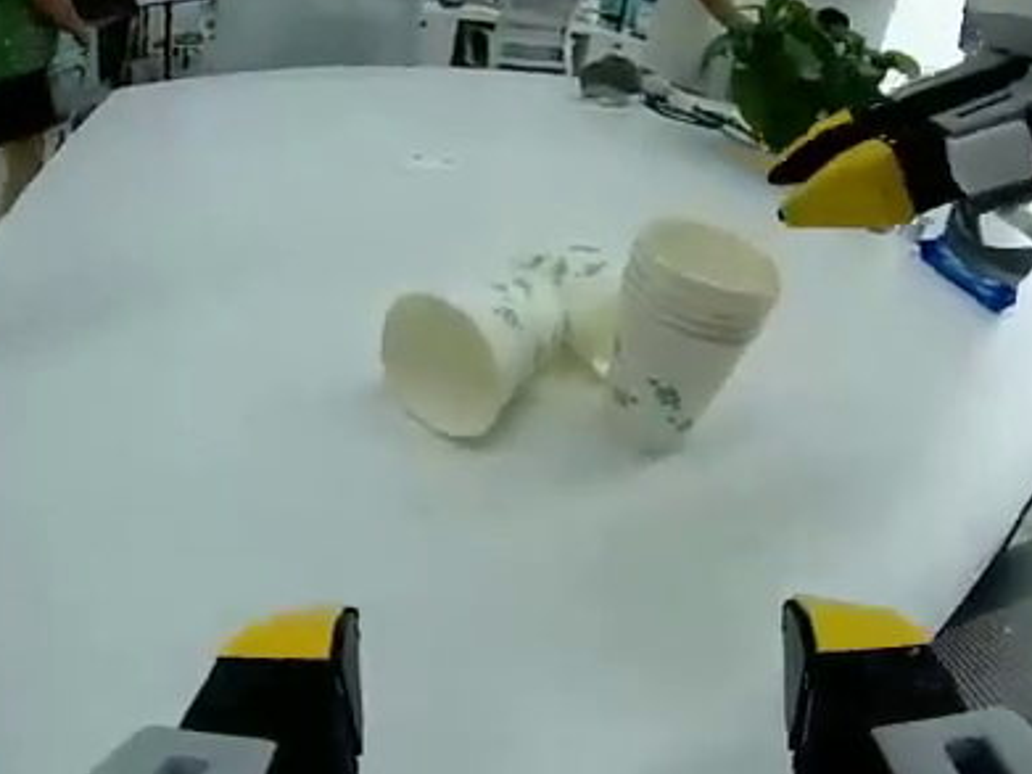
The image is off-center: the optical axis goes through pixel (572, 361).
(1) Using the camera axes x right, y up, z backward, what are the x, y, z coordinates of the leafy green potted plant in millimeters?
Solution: (328, 399, -669)
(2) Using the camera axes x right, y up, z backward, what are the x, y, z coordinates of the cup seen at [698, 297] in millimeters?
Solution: (55, 22, -237)
